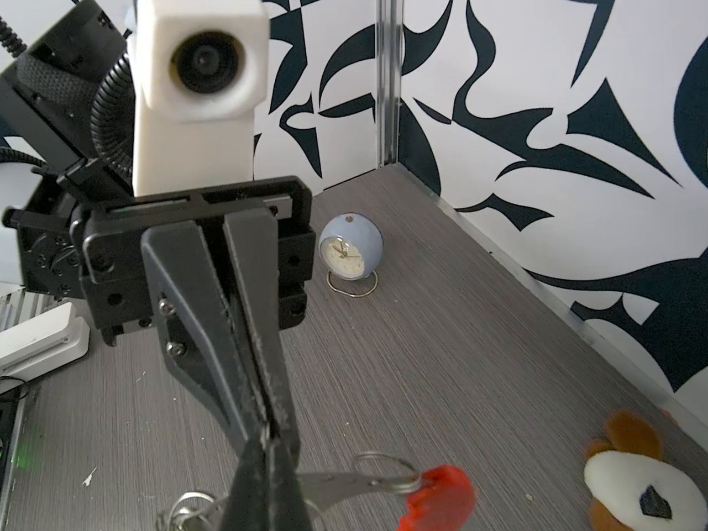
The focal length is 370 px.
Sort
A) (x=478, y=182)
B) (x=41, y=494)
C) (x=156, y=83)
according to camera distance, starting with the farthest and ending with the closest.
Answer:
(x=478, y=182) → (x=41, y=494) → (x=156, y=83)

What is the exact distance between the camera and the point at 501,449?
0.435 meters

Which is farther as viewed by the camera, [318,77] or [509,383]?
[318,77]

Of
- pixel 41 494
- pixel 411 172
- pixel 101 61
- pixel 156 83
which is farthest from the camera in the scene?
pixel 411 172

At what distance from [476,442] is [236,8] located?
449 mm

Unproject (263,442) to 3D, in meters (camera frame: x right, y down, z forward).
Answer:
(-0.023, 0.041, 0.091)

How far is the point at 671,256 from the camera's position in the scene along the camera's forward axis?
0.442 m

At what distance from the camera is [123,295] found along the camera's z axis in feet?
0.448

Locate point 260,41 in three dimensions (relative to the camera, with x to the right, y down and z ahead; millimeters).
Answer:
(-25, -57, 94)

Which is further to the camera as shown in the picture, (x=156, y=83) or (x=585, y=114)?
(x=585, y=114)

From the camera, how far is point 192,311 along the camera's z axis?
4.31 inches

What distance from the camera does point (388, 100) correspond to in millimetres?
725

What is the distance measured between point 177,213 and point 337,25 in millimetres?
601

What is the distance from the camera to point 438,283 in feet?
1.885

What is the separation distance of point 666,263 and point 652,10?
0.725 ft

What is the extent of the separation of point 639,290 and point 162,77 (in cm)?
53.0

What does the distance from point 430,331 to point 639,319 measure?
21.4cm

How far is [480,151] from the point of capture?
604mm

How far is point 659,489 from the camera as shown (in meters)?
0.383

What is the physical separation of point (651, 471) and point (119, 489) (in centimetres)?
52.4

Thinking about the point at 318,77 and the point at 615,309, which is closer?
the point at 615,309

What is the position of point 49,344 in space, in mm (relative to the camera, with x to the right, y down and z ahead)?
(-444, 111, 466)

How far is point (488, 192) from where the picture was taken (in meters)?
0.619
